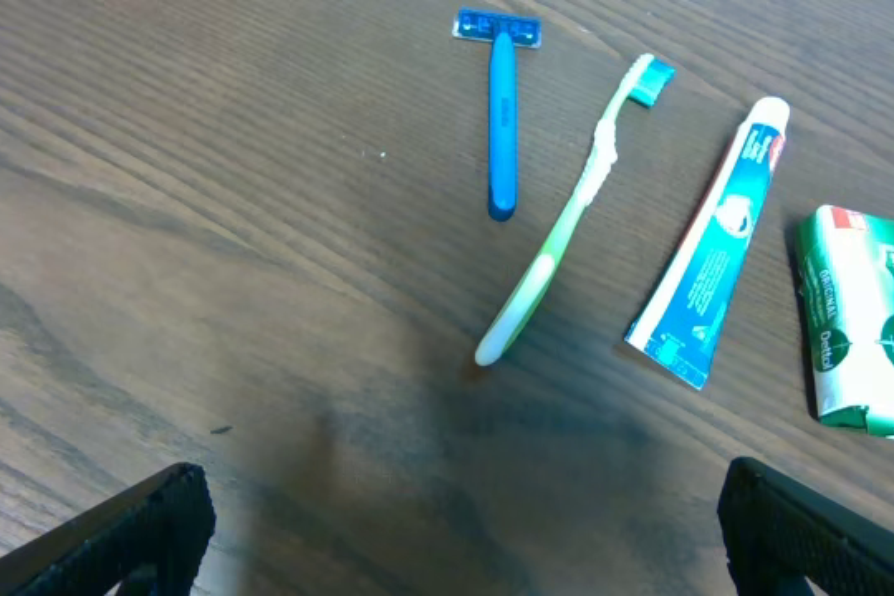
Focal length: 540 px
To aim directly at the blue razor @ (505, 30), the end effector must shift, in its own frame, up.
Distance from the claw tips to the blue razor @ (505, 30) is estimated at 22.9 cm.
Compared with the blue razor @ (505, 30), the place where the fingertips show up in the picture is lower.
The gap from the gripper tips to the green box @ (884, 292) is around 18.9 cm.
